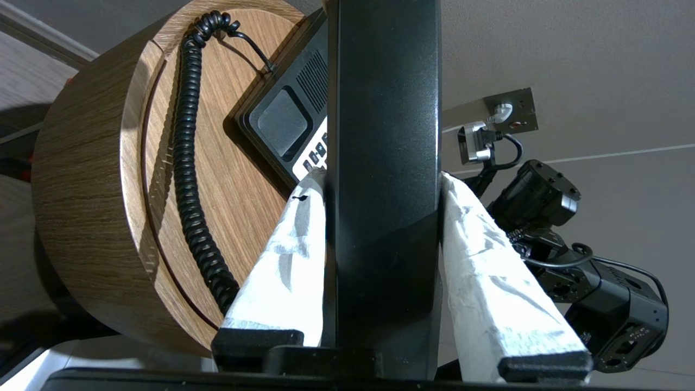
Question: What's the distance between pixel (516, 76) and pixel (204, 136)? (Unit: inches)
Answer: Roughly 22.3 in.

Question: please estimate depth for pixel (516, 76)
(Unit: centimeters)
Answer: Depth: 64.2 cm.

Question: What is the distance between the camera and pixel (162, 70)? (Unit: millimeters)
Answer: I'd say 268 mm.

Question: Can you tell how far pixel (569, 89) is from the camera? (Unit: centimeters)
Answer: Roughly 66.3 cm from the viewpoint.

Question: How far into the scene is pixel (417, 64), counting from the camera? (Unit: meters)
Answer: I'd say 0.099 m.

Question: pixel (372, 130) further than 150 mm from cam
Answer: nope

